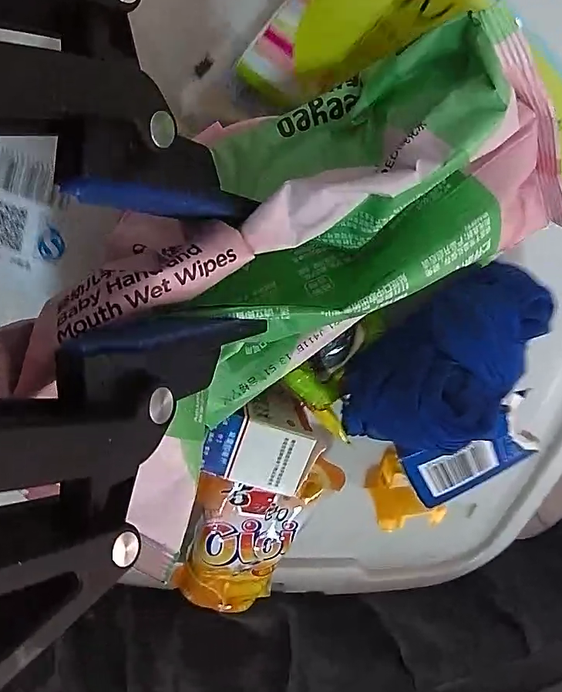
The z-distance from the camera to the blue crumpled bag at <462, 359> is 7.2 inches.
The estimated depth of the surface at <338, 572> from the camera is 13.7 inches.
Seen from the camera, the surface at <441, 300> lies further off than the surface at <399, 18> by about 3.0 inches.
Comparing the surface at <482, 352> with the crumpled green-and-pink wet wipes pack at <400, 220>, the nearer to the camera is the crumpled green-and-pink wet wipes pack at <400, 220>.
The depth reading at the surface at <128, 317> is 3.9 inches.
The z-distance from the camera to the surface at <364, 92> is 4.1 inches.
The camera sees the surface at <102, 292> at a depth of 3.9 inches.
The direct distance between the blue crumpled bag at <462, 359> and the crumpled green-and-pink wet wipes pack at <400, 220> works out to 3.7 inches.
